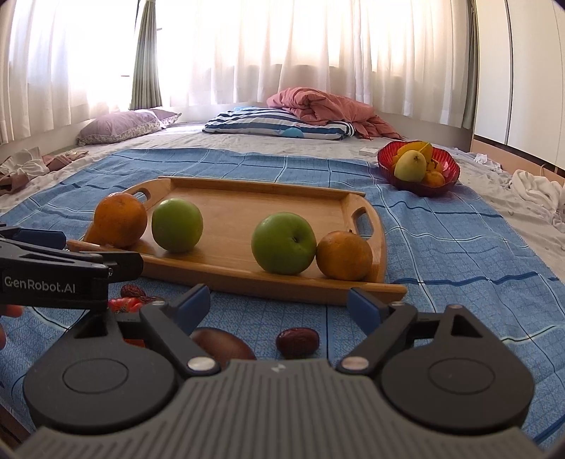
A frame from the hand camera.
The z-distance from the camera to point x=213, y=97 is 1.59 m.
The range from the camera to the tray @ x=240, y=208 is 0.39 m.
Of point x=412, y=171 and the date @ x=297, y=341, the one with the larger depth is point x=412, y=171.
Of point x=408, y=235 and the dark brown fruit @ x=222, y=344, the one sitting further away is point x=408, y=235.
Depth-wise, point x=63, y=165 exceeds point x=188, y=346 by 0.64 m.
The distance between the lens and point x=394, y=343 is 0.06 m.
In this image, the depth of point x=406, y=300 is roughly 0.22 m.
